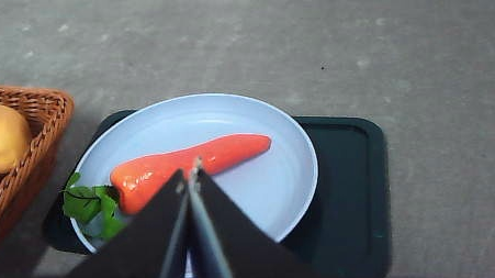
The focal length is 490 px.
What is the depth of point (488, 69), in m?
0.467
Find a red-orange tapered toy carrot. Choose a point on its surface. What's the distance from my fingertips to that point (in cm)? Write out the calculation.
Where the fingertips would meet: pixel (192, 205), depth ≈ 12.3 cm
Red-orange tapered toy carrot: pixel (186, 159), depth ≈ 39.6 cm
Forward = object depth - fingertip depth = 39.6 - 12.3 = 27.3 cm
Right of the fingertips ≈ -0.3 cm
Down from the fingertips ≈ 2.9 cm
Distance = sqrt(forward^2 + right^2 + down^2) = sqrt(27.3^2 + (-0.3)^2 + 2.9^2) = 27.5 cm
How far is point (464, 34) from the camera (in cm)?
51.8
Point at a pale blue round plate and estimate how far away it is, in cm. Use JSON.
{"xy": [290, 176], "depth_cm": 39.4}
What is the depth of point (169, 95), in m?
0.528
